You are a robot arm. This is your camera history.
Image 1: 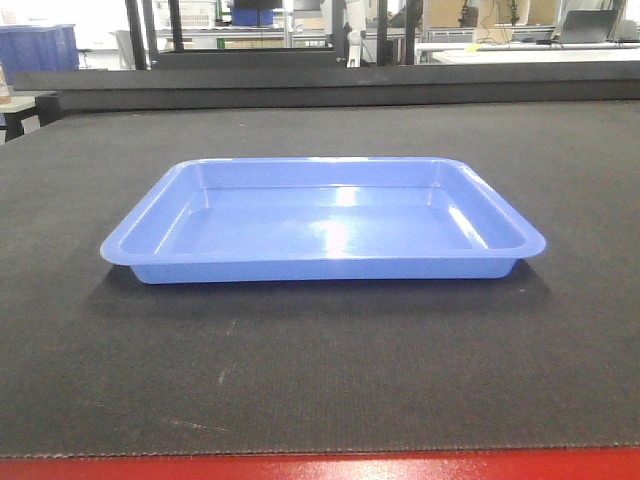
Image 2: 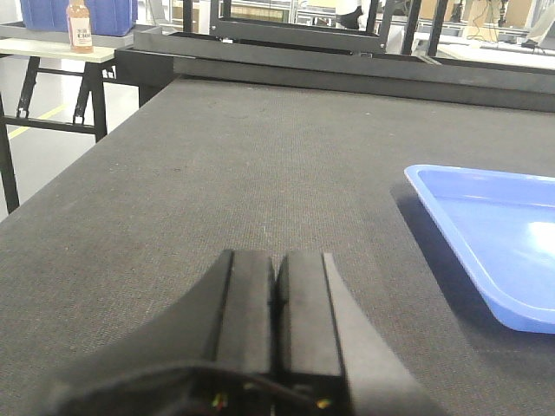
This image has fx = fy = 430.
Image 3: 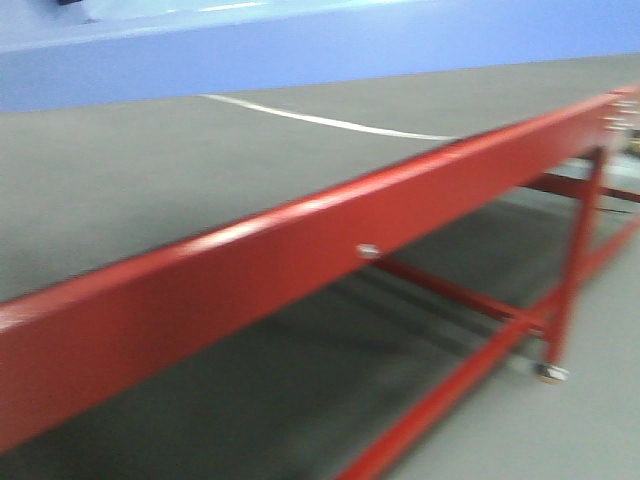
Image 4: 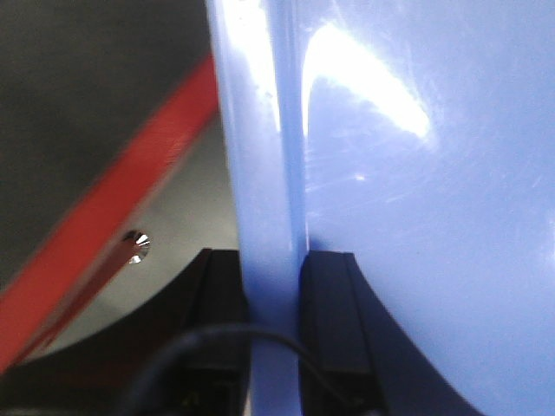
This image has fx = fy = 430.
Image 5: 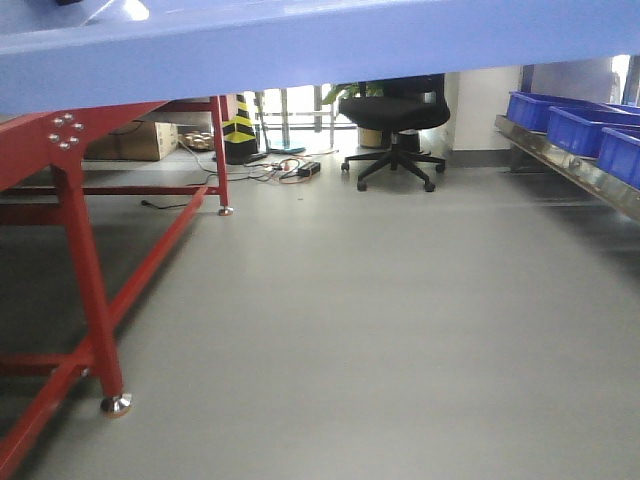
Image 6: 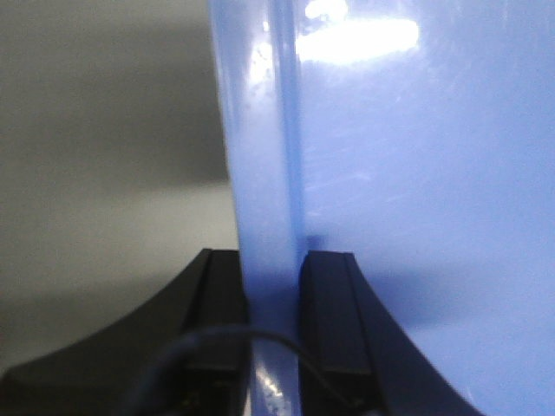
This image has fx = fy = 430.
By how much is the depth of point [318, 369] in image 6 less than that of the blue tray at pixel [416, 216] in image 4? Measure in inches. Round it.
3 inches

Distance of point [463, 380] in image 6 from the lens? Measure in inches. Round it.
6 inches

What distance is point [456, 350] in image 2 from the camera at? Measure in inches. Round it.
11 inches

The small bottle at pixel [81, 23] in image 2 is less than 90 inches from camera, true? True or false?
true

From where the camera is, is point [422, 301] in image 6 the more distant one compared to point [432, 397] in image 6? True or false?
true

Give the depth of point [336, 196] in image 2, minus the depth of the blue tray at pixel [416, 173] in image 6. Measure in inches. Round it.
14 inches

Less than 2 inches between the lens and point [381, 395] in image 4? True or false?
false

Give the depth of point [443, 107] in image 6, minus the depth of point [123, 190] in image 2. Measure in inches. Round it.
-13 inches

